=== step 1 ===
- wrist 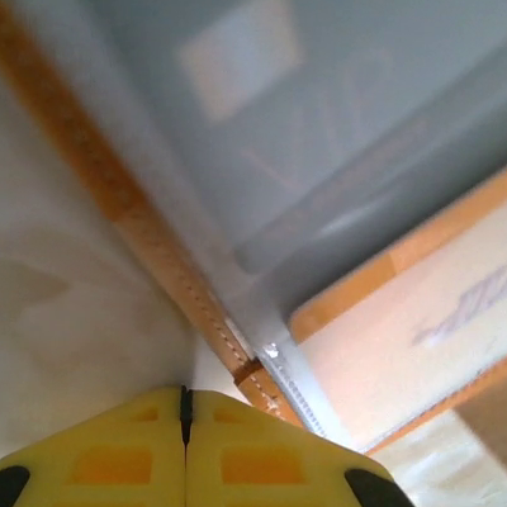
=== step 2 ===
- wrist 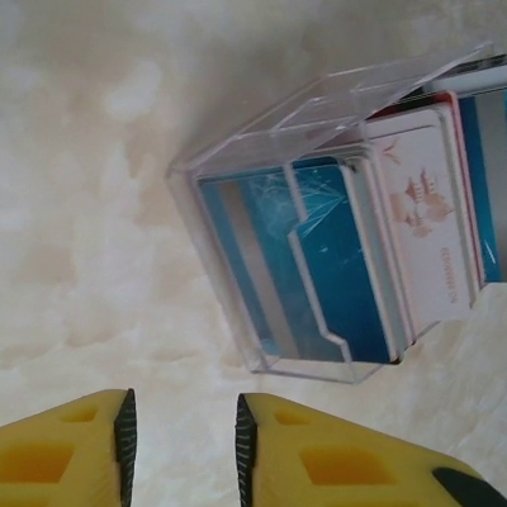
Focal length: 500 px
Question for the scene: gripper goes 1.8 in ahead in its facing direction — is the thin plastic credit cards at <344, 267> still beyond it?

yes

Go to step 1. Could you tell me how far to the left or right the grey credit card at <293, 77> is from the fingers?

0.5 in to the right

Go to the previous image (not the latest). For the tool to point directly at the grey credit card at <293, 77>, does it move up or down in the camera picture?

up

